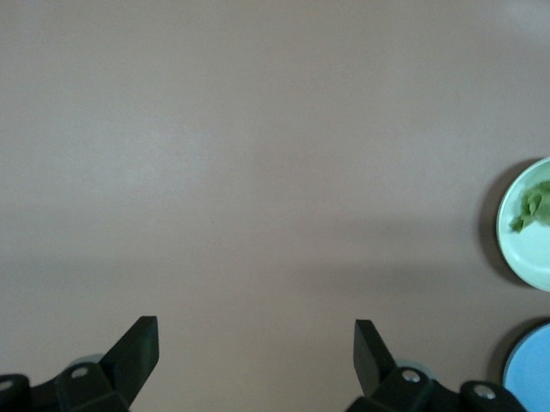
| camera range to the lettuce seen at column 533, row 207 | 48 cm |
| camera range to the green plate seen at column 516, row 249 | 48 cm |
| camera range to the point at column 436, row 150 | 48 cm |
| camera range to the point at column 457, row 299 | 49 cm |
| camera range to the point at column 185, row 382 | 49 cm |
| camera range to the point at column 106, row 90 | 46 cm |
